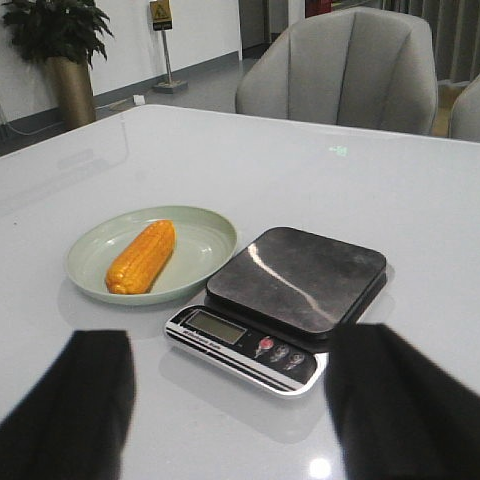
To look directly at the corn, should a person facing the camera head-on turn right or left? Right
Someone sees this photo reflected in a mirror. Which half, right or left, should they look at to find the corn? Right
